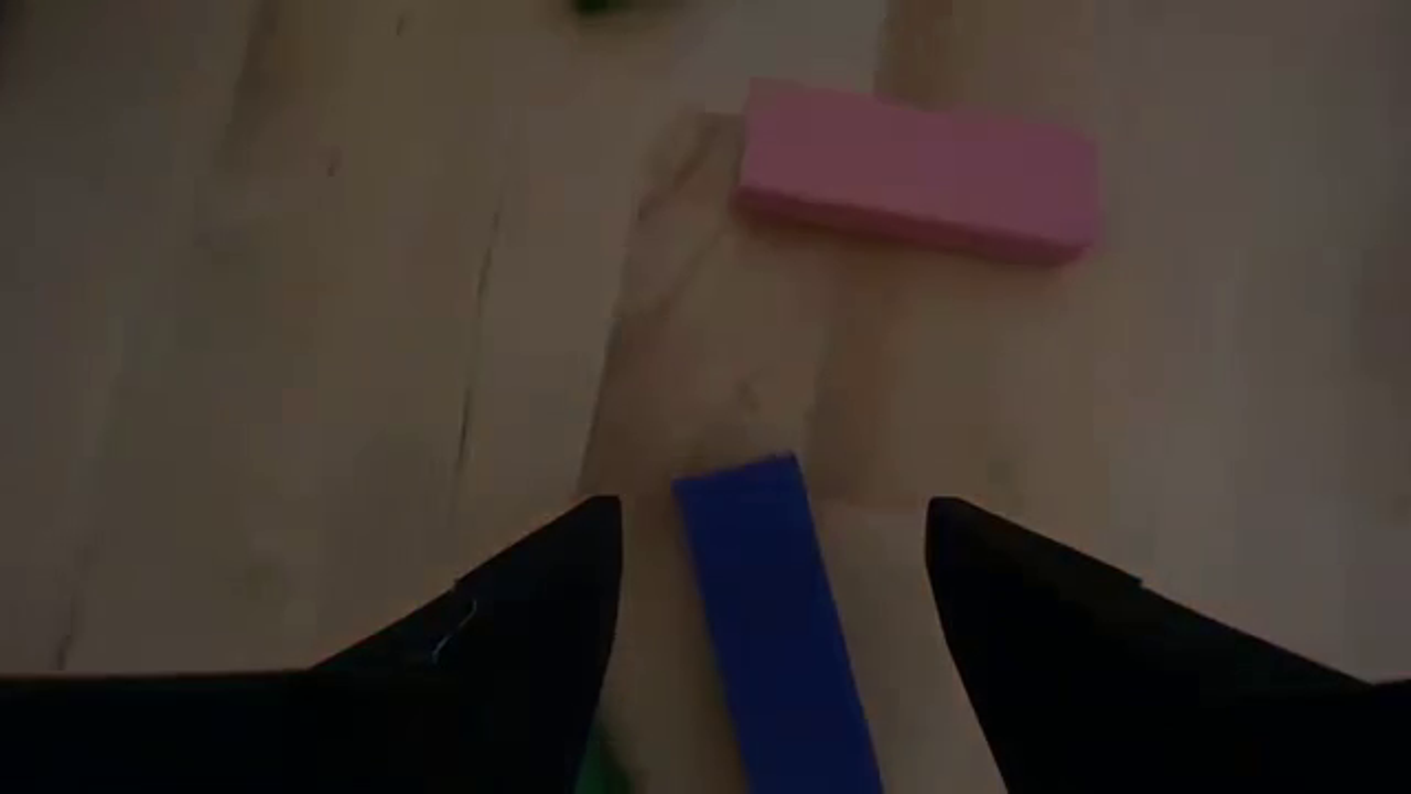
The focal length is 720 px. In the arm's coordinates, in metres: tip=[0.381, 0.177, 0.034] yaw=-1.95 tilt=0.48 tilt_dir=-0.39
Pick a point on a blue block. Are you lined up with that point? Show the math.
Blue block: at (768, 607)
Going straight down, the gripper lands at: (766, 514)
Error right in the image ≈ -0.001 m
Error up in the image ≈ -0.017 m
Image right, in the arm's axes = (cos(yaw), sin(yaw)) = (cos(-1.95), sin(-1.95)) = (-0.370, -0.929)
Image up, in the arm's axes = (-sin(yaw), cos(yaw)) = (0.929, -0.370)
Move = error right × image right + error up × image up = -0.001 × (-0.370, -0.929) + (-0.017) × (0.929, -0.370) = (-0.015, 0.007) m
Target = tip + move = (0.381, 0.177) + (-0.015, 0.007) = (0.366, 0.184) m
Length of the move = √((-0.015)² + 0.007²) = 0.017 m
Lined up (within 0.02 m)? 0.017 < 0.02, so yes
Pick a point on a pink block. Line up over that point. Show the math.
Pink block: at (916, 164)
Going straight down, the gripper lands at: (766, 514)
Error right in the image ≈ 0.032 m
Error up in the image ≈ 0.072 m
Image right, in the arm's axes = (cos(yaw), sin(yaw)) = (cos(-1.95), sin(-1.95)) = (-0.370, -0.929)
Image up, in the arm's axes = (-sin(yaw), cos(yaw)) = (0.929, -0.370)
Move = error right × image right + error up × image up = 0.032 × (-0.370, -0.929) + 0.072 × (0.929, -0.370) = (0.055, -0.056) m
Target = tip + move = (0.381, 0.177) + (0.055, -0.056) = (0.436, 0.121) m
Length of the move = √(0.055² + (-0.056)²) = 0.078 m
Lined up to begin with (within 0.02 m)? 0.078 ≥ 0.02, so no
